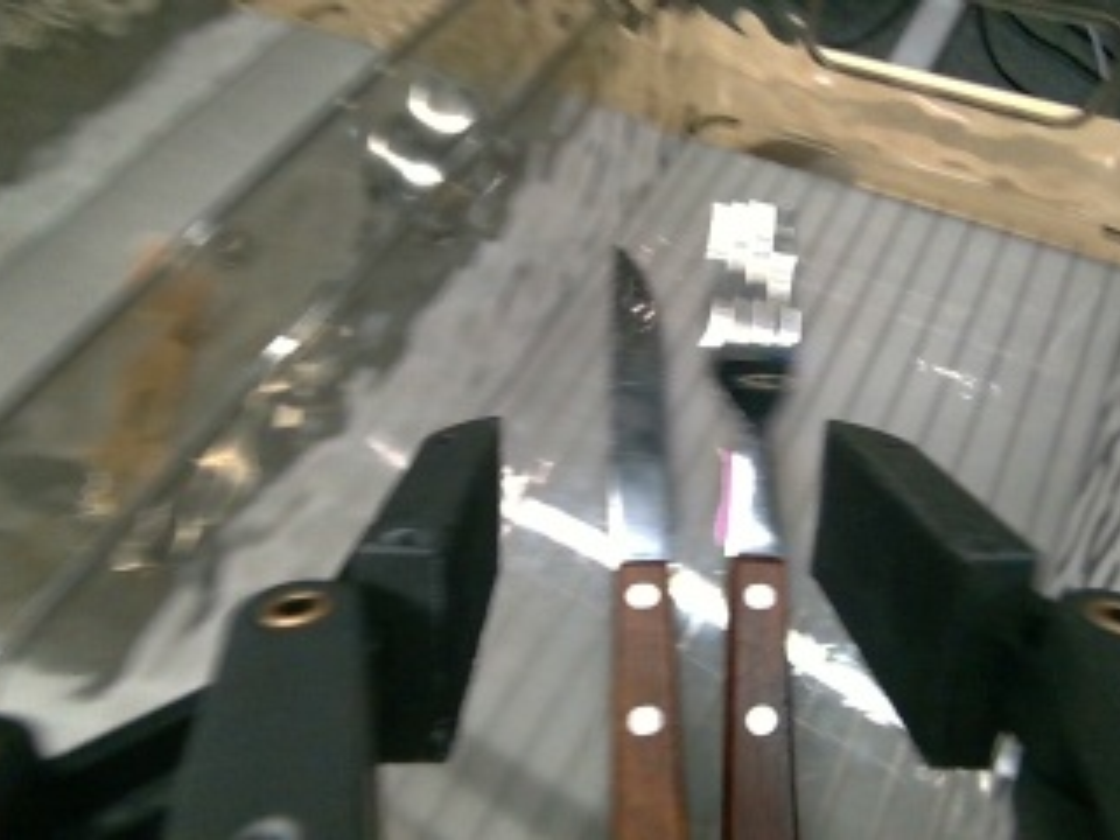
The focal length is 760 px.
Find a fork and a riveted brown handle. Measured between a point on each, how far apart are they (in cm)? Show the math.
Fork: at (750, 337), depth ≈ 21.6 cm
Riveted brown handle: at (638, 684), depth ≈ 16.3 cm
Gap in the image plane ≈ 8.8 cm
Depth gap = 21.6 - 16.3 = 5.3 cm
Straight-line distance = √(gap in the image plane² + depth gap²) = √(8.8² + 5.3²) = 10.3 cm
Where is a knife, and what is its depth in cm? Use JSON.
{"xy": [638, 533], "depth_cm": 19.0}
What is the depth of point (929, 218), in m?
0.24
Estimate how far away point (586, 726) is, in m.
0.17
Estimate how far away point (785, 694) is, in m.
0.16
